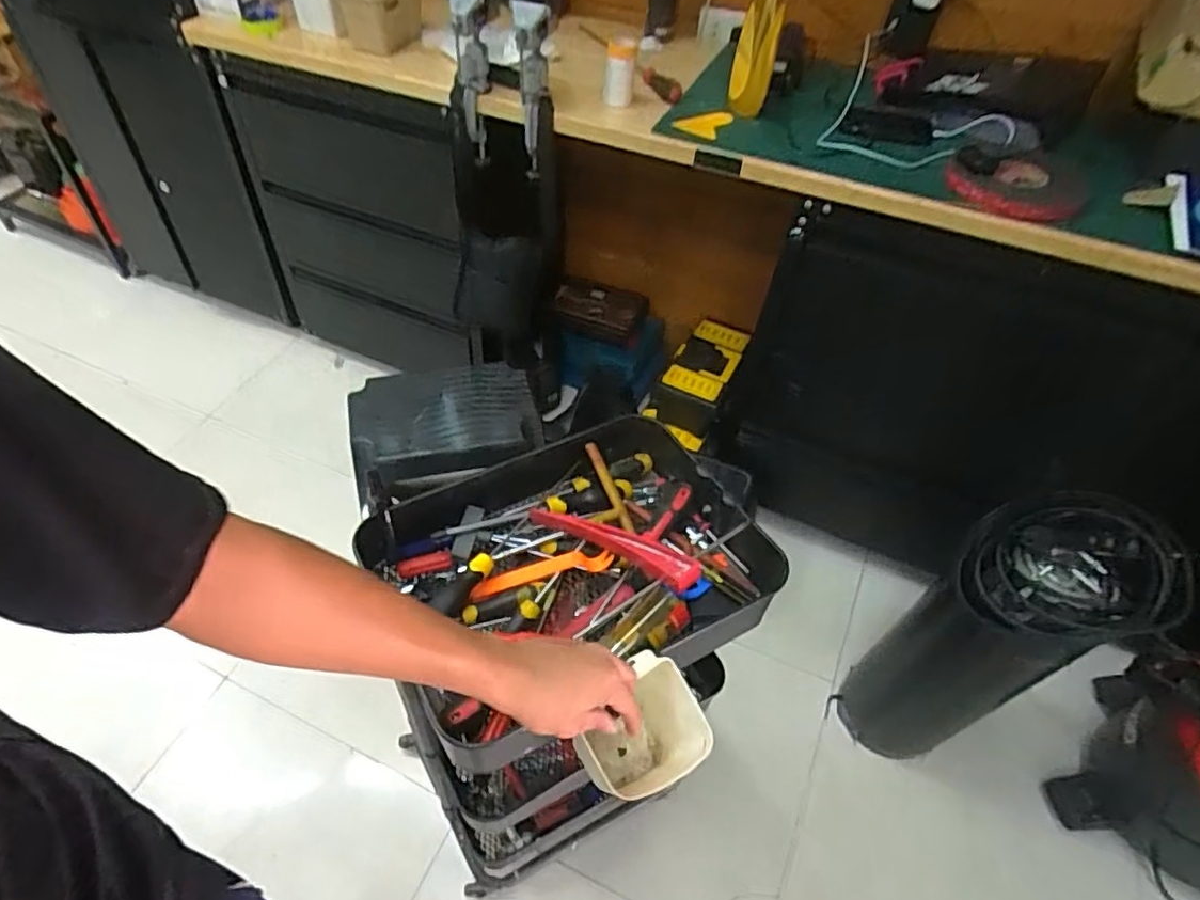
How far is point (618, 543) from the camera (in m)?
0.744
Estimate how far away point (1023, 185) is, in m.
1.000
